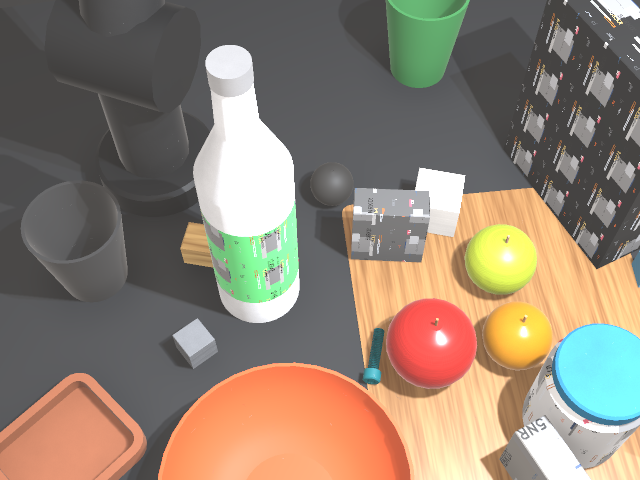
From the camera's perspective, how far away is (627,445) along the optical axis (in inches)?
28.09

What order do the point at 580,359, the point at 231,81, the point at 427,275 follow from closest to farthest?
the point at 231,81 → the point at 580,359 → the point at 427,275

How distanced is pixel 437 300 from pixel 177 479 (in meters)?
0.259

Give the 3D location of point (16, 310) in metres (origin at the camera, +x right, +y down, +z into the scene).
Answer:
(-0.283, 0.066, 0.785)

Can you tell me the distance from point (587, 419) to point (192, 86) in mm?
548

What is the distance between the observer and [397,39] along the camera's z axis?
0.872 m

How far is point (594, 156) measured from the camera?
2.406ft

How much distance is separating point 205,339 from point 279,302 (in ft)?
0.240

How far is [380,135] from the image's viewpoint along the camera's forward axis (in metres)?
0.892

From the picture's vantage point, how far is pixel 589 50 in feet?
2.236

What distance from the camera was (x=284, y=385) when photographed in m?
0.705

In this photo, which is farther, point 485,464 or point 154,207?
point 154,207

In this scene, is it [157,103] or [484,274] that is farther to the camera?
[484,274]

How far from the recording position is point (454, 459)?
0.708m

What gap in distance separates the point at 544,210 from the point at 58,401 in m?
0.494

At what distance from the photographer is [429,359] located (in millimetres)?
689

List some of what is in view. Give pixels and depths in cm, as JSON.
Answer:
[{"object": "cup", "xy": [77, 234], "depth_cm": 79.4}]

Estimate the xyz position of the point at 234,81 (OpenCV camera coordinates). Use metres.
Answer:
(-0.054, -0.101, 0.536)
